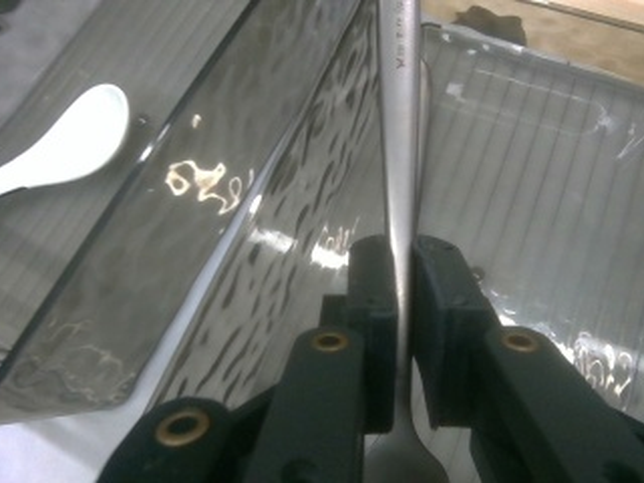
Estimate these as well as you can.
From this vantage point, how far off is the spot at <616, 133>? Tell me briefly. The depth of the spot at <616, 133> is 204 millimeters.
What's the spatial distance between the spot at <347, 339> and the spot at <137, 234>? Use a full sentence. The straight-line distance between the spot at <347, 339> and the spot at <137, 234> is 116 millimeters.
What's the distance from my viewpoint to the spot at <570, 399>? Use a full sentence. The z-distance from the camera to the spot at <570, 399> is 54 millimeters.
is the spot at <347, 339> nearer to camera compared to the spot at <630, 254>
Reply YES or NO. YES.
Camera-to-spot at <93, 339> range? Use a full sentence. Relative to the camera, the spot at <93, 339> sits at a depth of 163 millimeters.
